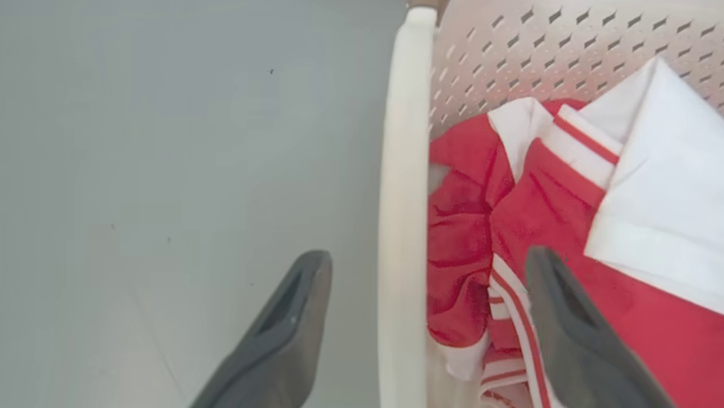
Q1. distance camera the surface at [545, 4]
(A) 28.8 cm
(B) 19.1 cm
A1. B

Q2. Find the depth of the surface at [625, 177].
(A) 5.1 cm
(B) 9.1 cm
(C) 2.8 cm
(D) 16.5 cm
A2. D

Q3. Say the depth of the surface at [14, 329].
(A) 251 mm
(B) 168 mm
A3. A

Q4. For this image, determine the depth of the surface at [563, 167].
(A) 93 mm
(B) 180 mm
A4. B

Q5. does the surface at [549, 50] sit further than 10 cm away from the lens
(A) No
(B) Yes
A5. B

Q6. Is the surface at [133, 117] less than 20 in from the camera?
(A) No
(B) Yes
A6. B

